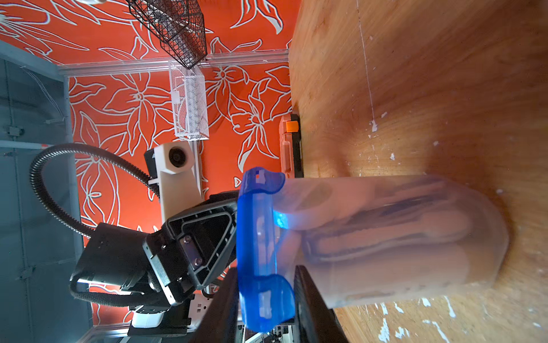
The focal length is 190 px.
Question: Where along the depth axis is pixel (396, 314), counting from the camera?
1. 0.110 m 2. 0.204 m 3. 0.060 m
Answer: 2

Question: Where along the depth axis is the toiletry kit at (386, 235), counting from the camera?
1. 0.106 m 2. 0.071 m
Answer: 1

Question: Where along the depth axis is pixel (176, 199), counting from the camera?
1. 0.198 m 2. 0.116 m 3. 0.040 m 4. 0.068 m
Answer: 1

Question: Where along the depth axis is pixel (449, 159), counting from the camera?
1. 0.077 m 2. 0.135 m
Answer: 2

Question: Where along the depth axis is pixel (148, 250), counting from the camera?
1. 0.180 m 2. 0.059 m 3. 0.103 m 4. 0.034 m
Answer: 1

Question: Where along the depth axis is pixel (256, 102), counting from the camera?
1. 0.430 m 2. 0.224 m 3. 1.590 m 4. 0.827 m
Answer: 4

